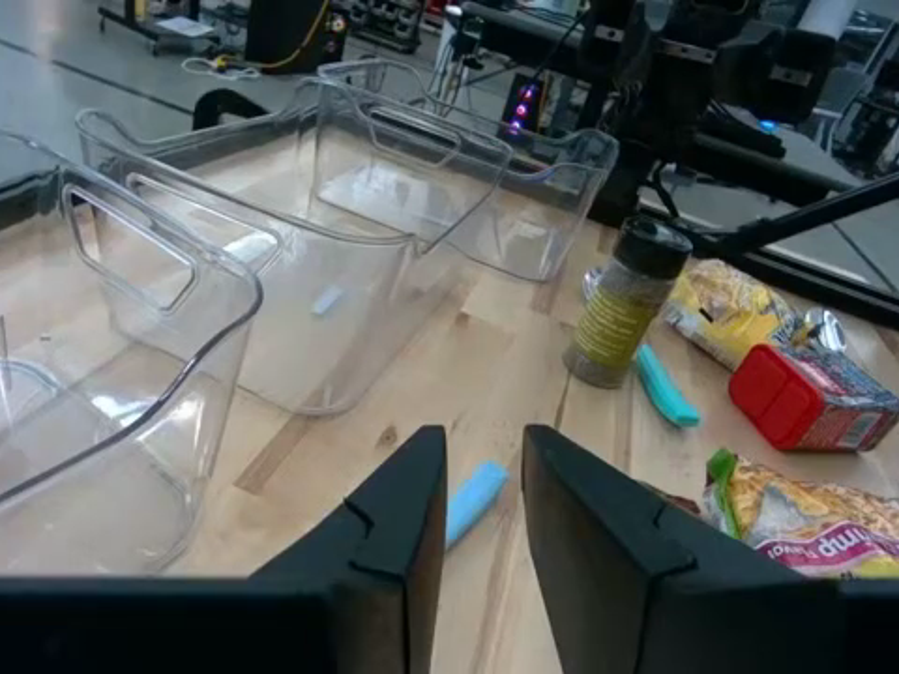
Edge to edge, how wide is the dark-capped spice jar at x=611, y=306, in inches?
1.6 in
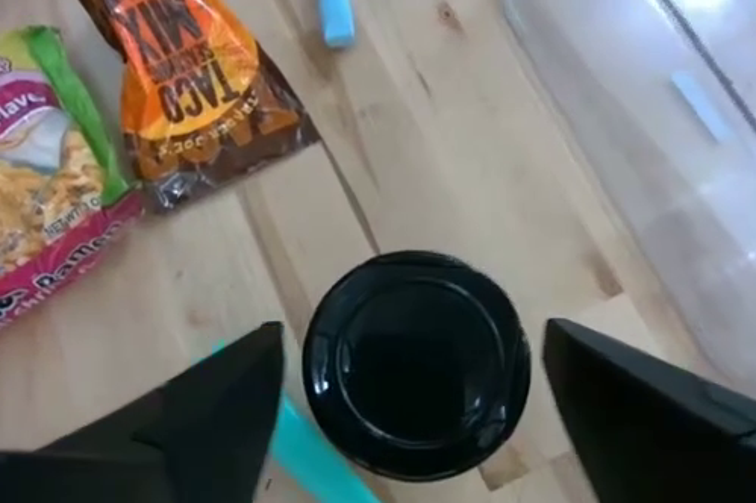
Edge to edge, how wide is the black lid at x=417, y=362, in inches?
1.7 in
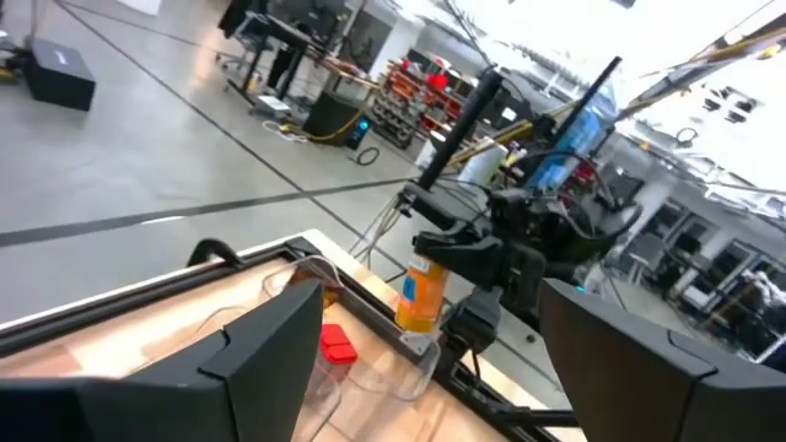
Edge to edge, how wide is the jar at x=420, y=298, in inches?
1.9 in
